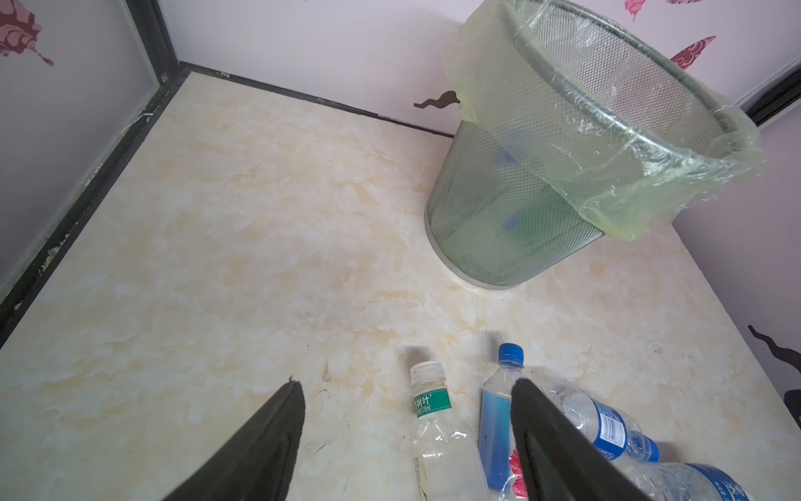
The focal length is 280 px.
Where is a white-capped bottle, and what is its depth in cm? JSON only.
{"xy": [449, 470], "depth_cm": 28.9}
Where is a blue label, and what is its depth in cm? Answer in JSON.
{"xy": [610, 442], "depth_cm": 32.1}
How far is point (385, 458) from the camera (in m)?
0.29
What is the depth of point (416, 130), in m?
0.59
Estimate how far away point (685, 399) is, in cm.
44.5
